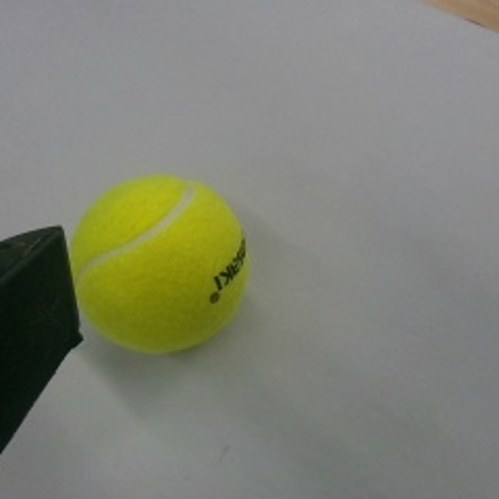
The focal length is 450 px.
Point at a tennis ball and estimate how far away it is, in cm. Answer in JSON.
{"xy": [161, 263], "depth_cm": 14.6}
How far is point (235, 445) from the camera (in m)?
0.167
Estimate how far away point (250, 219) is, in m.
0.227
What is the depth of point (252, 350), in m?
0.188
